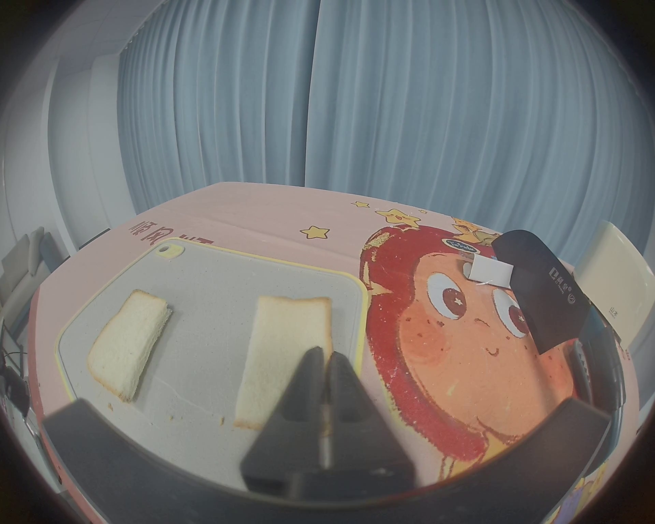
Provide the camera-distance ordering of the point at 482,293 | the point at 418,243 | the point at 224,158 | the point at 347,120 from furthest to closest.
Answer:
the point at 224,158 → the point at 347,120 → the point at 418,243 → the point at 482,293

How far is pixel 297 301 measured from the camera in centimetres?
11.9

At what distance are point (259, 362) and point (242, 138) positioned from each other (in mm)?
1229

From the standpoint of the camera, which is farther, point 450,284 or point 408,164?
point 408,164

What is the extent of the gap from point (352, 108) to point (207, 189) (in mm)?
694

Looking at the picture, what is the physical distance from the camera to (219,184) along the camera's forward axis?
45.0cm

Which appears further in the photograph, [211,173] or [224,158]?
[211,173]

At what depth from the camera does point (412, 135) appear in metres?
0.626

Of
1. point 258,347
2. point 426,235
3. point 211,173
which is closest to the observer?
point 258,347

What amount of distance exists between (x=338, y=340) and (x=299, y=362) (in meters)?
0.027

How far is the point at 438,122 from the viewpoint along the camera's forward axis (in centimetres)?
55.5

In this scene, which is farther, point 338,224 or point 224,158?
point 224,158

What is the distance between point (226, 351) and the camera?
0.089 metres

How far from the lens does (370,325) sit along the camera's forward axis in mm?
116

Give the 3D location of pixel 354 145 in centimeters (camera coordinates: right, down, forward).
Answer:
(12.4, -54.6, 72.9)

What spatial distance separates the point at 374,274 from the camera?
6.36 inches

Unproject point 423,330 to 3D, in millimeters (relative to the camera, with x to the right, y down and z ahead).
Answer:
(69, 49, 114)

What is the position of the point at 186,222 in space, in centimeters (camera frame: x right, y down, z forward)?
(-22.3, -6.3, 23.3)

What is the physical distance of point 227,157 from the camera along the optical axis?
99.6cm

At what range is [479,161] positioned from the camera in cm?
56.2

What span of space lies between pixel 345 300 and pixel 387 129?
2.835ft

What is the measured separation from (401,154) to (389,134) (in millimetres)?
109

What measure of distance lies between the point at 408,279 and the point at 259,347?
137mm
